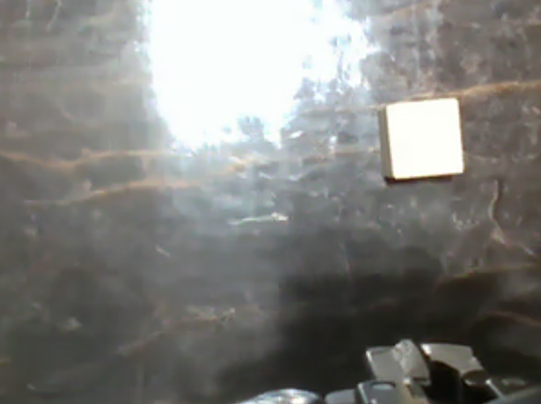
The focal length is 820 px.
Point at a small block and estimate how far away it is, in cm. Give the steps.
Location: (419, 124)
Edges: (382, 143), (460, 136)
Size in pixels = √((460 − 382)² + (143 − 136)²) = 78 px
True size ≈ 3.2 cm
Depth = focal length × true size / size in pixels = 820 × 3.2 / 78 = 33.6 cm
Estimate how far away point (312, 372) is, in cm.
37.0
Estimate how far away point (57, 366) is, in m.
0.372
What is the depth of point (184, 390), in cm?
37.1
